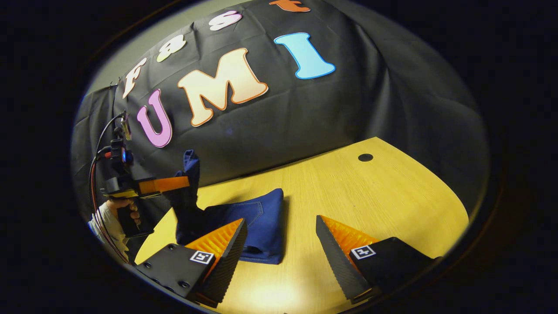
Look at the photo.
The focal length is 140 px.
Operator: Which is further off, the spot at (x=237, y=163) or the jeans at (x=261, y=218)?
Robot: the spot at (x=237, y=163)
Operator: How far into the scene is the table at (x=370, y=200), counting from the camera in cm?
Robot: 26.1 cm
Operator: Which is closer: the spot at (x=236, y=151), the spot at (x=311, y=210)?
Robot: the spot at (x=311, y=210)
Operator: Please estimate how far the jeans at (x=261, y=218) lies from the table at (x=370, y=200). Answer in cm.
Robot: 26.1 cm
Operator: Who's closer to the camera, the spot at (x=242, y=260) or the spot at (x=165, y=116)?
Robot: the spot at (x=242, y=260)
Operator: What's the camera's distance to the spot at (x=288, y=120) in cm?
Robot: 50.1 cm
